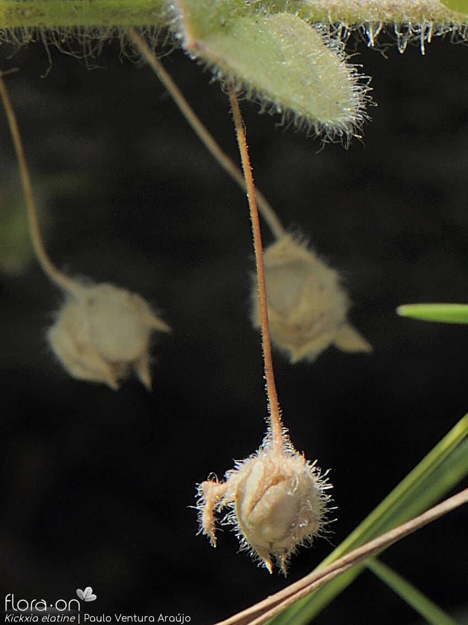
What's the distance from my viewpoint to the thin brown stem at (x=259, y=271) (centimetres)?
The thin brown stem at (x=259, y=271) has a depth from the camera of 5.2 centimetres.
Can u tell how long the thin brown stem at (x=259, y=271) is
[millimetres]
End to end, the thin brown stem at (x=259, y=271) spans about 16 millimetres.
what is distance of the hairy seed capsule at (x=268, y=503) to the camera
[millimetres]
In this image, the depth of the hairy seed capsule at (x=268, y=503) is roughly 50 millimetres.
